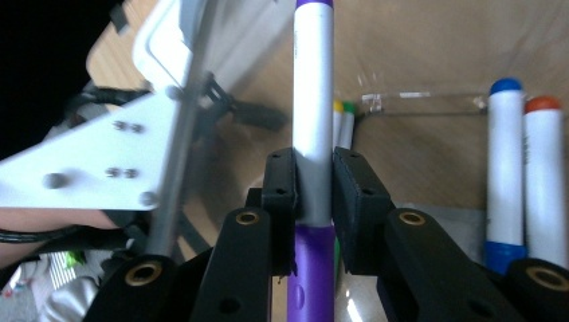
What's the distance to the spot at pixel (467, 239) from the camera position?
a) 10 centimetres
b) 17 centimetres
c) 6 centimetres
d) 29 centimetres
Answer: b) 17 centimetres
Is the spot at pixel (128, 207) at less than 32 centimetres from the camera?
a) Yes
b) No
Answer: a) Yes
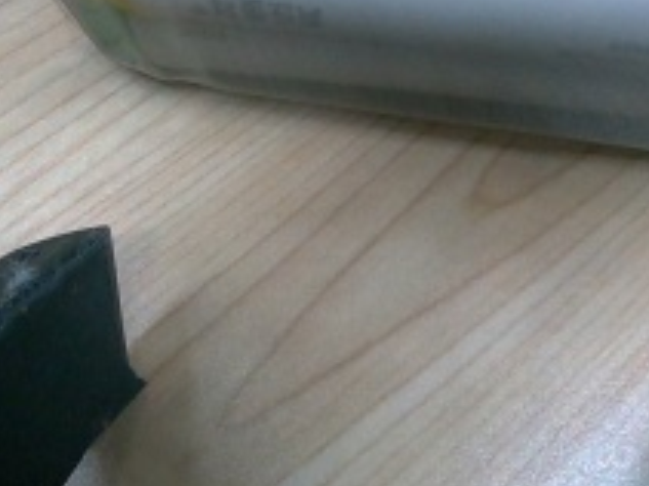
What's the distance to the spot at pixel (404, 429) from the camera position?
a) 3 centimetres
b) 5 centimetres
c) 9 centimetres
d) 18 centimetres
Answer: c) 9 centimetres
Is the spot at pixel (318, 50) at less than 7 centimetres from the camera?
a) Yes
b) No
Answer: b) No
